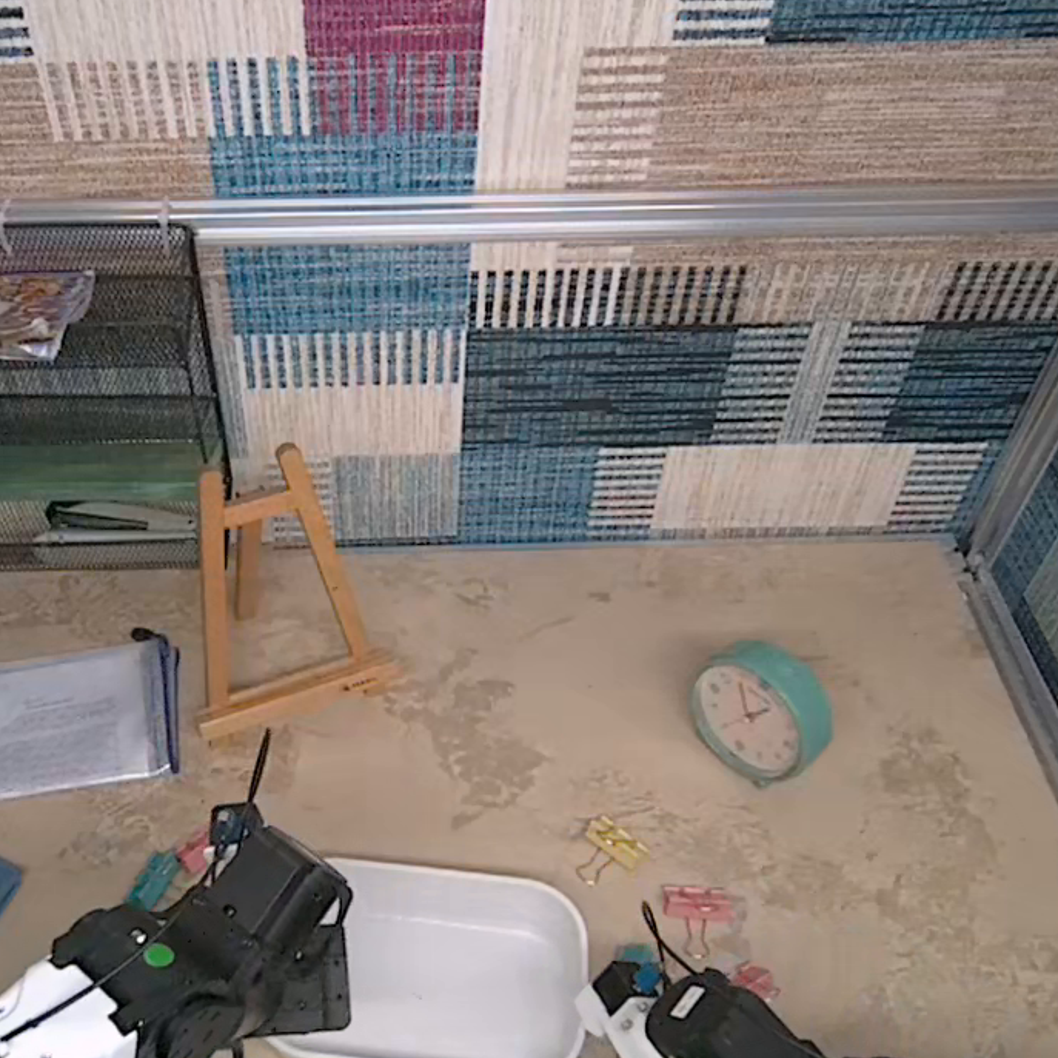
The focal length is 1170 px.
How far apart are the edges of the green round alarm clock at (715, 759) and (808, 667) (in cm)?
12.9
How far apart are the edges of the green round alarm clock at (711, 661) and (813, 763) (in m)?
0.119
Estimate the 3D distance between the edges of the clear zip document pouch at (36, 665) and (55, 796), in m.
0.141
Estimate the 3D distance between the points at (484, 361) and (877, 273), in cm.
35.2
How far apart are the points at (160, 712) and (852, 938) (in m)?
0.627
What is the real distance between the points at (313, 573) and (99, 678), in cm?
24.3
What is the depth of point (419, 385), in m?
1.118
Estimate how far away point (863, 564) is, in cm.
122.3
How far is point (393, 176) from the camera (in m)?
0.944
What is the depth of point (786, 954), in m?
0.956
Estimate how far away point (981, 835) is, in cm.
100.4
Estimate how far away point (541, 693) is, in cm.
111.7
